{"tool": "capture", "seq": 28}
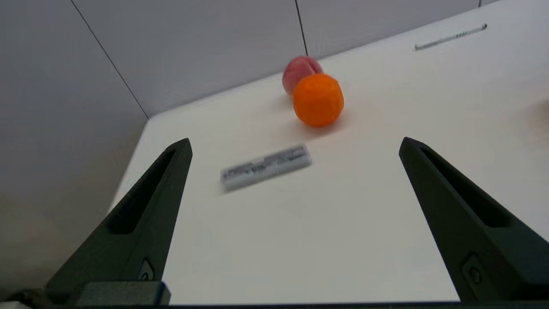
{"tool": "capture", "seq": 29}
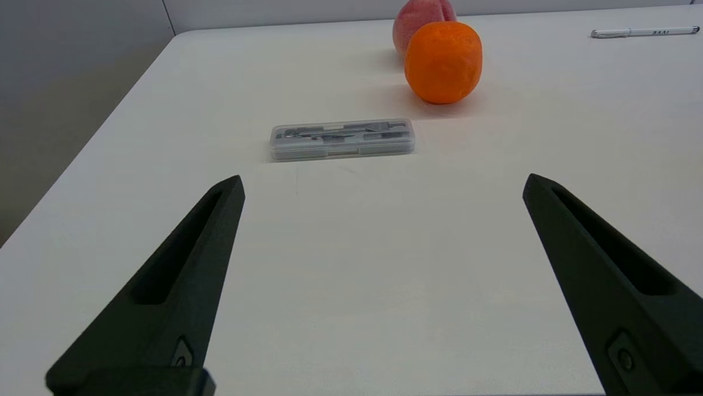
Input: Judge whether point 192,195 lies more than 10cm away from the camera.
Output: Yep.
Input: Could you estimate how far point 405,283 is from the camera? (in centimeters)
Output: 23.0
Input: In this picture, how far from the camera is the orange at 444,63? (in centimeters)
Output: 34.2
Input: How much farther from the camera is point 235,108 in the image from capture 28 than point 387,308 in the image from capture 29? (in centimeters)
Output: 34.2
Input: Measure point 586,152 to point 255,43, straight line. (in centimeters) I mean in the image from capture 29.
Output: 44.0
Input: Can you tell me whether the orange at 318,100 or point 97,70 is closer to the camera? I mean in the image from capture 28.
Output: orange at 318,100
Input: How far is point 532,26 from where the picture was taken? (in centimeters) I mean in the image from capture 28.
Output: 49.0
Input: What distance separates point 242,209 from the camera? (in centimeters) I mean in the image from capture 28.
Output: 34.6
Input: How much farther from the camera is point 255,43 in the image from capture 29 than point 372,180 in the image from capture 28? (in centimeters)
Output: 20.8
